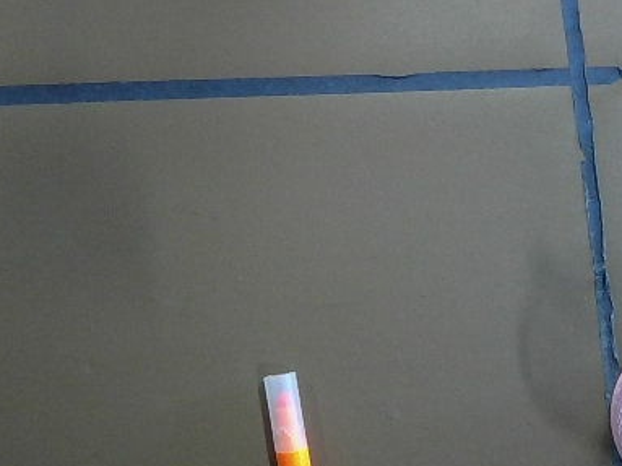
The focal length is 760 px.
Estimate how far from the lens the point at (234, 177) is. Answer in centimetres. Estimated at 38.3 centimetres.
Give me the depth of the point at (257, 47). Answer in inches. The camera is 15.5 inches from the point at (257, 47).
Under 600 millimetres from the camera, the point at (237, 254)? Yes.
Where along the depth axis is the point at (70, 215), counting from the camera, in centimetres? Around 37.5 centimetres.
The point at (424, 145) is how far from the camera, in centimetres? About 39.1 centimetres.
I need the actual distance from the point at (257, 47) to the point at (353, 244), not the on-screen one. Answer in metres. Estimated: 0.114 metres.
